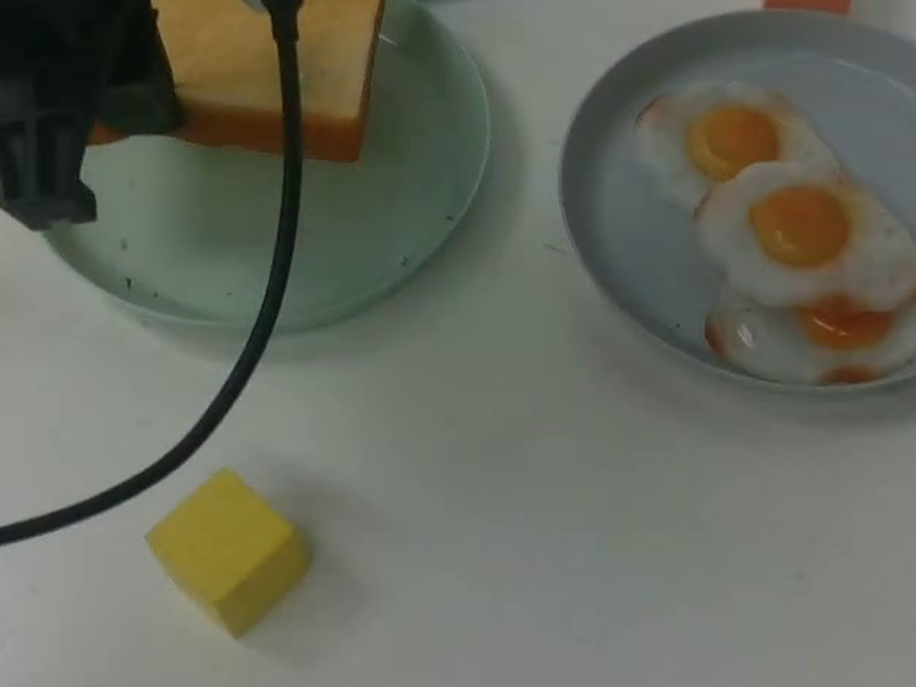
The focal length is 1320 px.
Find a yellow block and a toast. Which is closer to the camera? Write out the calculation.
Yellow block: at (229, 549), depth ≈ 42.6 cm
Toast: at (217, 35), depth ≈ 50.0 cm
Compare the depths: 42.6 < 50.0
Closer to the camera: yellow block
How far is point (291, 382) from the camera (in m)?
0.498
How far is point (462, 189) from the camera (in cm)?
53.5
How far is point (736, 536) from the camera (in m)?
0.466
